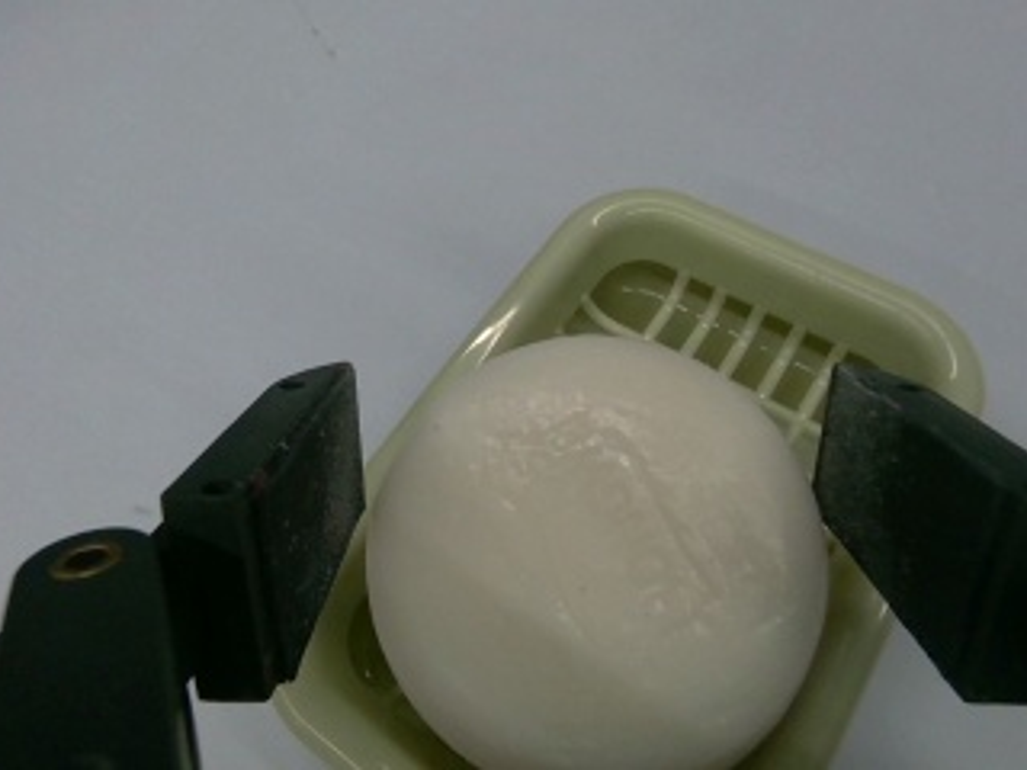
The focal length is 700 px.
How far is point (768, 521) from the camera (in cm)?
9.2
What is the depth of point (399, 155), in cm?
20.4
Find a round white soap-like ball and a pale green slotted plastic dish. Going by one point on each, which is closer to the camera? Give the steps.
Round white soap-like ball: pixel (595, 543), depth ≈ 9.2 cm
Pale green slotted plastic dish: pixel (659, 271), depth ≈ 15.2 cm
Depths: 9.2 < 15.2
Closer: round white soap-like ball
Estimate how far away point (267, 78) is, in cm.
22.5
